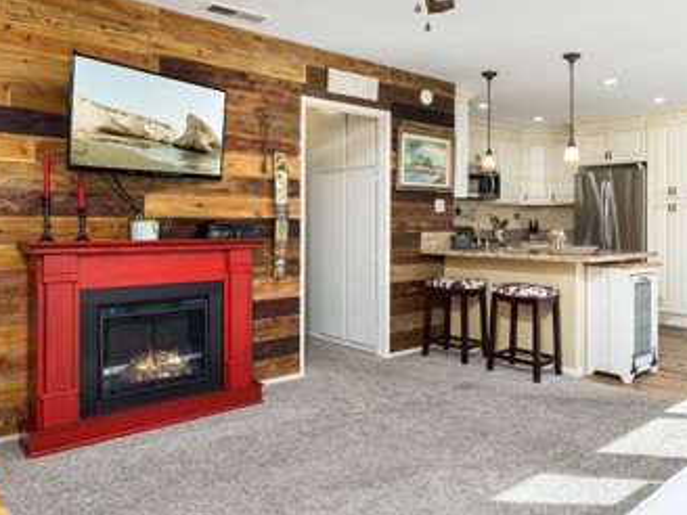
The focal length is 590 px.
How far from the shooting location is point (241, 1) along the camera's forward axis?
11.7 feet

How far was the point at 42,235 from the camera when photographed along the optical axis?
3403 mm

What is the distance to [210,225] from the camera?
3.80 meters

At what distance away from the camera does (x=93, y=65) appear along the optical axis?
128 inches

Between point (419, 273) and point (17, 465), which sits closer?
point (17, 465)

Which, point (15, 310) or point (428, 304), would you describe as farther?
point (428, 304)

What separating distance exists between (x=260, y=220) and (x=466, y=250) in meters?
1.94

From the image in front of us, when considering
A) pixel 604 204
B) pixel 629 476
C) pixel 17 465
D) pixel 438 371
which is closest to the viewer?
pixel 629 476

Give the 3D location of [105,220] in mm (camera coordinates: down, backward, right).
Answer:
(-220, -3636, -1313)

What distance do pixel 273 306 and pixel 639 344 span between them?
2676mm

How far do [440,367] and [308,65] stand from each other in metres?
2.50

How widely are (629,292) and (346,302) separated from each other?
2516 millimetres

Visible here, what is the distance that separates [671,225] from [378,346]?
3569 millimetres

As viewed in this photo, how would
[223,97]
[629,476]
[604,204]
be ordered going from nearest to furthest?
1. [629,476]
2. [223,97]
3. [604,204]

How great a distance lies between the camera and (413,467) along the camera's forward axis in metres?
2.73

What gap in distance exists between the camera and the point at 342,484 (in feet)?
8.57

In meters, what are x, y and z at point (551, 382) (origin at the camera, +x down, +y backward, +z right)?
(0.88, -3.98, 1.48)

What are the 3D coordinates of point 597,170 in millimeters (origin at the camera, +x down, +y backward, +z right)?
(-1039, -6557, 3062)

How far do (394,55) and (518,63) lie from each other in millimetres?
1026

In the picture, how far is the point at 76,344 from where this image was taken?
3290mm

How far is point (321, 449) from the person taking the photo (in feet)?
9.98

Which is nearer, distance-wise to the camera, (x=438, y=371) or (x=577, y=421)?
(x=577, y=421)

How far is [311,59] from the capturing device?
173 inches
